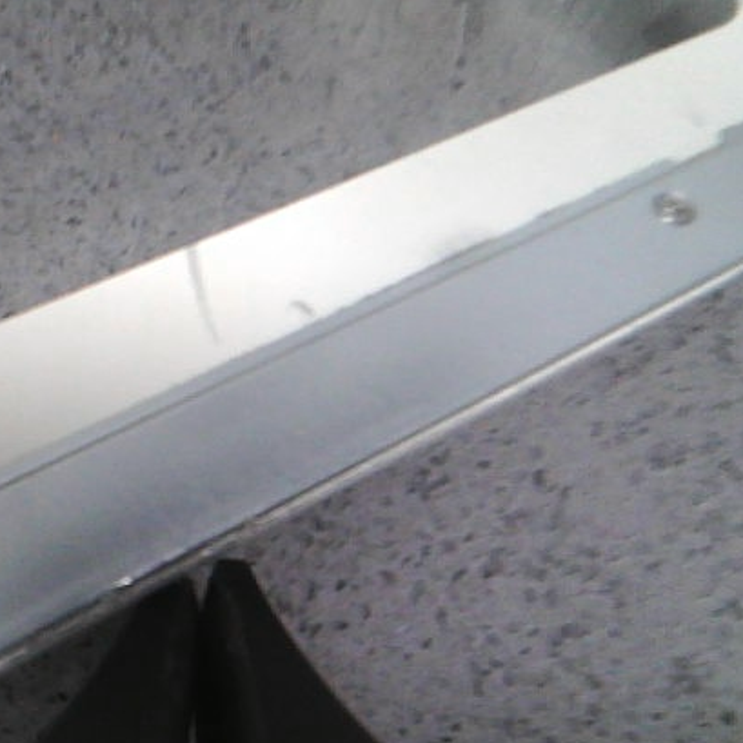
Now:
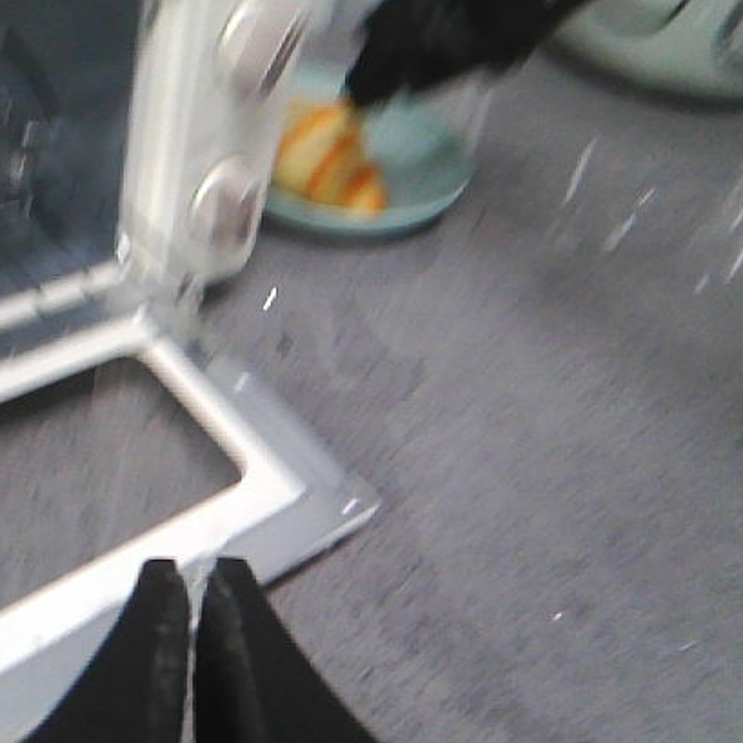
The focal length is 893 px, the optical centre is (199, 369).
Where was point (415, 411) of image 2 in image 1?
out of view
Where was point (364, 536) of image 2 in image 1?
out of view
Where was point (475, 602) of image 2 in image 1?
out of view
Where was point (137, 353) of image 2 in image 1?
out of view
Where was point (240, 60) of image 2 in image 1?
out of view
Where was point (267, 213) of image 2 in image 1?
out of view
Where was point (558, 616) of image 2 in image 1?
out of view
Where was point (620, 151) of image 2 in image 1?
out of view
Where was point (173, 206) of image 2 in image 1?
out of view
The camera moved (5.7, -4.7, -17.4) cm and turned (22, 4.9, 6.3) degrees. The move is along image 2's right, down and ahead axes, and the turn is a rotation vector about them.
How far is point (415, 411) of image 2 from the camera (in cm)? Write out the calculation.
Same point in image 1: out of view, so can't triangulate
Estimated depth ≈ 45.3 cm
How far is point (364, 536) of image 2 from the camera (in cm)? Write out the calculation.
Same point in image 1: out of view, so can't triangulate
Estimated depth ≈ 38.9 cm
